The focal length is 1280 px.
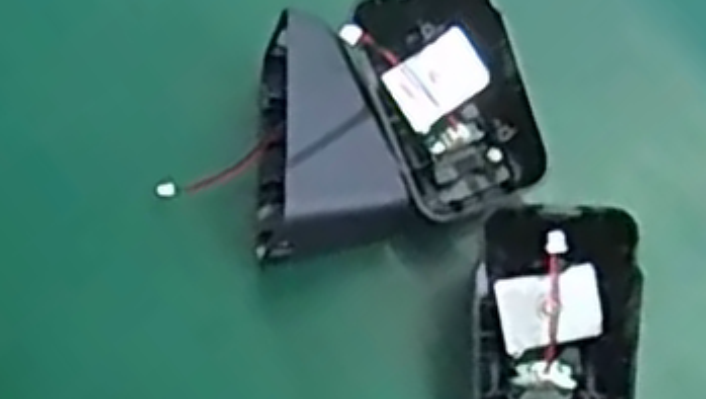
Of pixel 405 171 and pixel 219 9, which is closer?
pixel 405 171

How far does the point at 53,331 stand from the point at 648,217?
0.18 meters

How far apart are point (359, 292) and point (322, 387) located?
0.03 meters

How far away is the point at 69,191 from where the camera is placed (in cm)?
37.6

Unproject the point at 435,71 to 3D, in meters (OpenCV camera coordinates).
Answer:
(0.025, -0.038, 0.379)

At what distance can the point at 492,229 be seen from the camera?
0.34m

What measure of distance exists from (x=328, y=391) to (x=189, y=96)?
0.10 meters

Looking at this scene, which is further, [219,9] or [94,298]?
[219,9]

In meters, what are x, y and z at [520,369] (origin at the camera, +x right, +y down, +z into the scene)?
(0.047, 0.047, 0.358)

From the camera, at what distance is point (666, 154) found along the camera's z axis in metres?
0.40

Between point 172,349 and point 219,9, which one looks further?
point 219,9

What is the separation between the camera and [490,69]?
1.262 ft

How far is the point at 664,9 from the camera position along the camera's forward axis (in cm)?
42.9

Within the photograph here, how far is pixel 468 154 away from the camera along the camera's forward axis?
15.02 inches

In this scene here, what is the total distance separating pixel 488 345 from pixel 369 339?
37mm

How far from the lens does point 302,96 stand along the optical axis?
352 mm

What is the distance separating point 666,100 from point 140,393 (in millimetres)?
190

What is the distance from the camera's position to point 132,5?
16.02 inches

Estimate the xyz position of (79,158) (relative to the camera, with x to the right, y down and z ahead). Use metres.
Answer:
(-0.082, -0.012, 0.380)

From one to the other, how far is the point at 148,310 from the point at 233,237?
1.27 inches

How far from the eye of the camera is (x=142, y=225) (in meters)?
0.37
